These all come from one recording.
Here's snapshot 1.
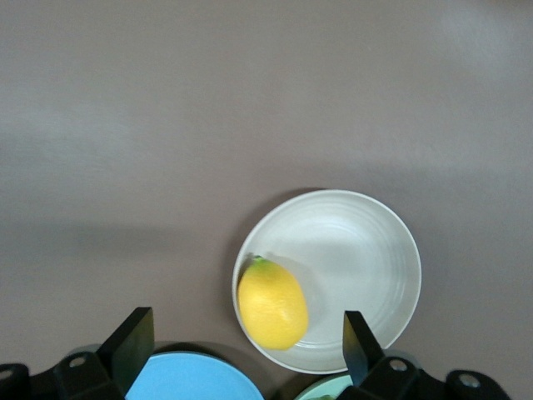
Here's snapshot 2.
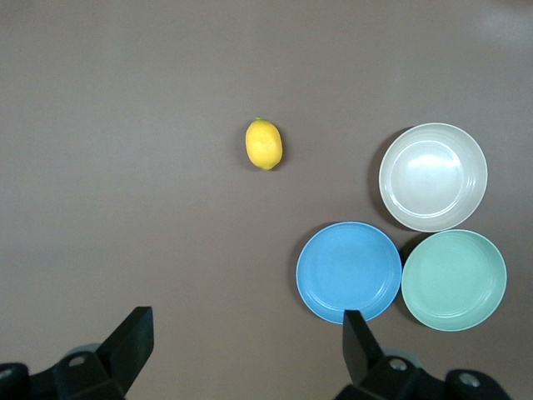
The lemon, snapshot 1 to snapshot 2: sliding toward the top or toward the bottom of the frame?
Toward the top
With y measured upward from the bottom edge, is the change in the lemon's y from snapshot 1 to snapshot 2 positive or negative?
Positive
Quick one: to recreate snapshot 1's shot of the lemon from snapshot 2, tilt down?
No
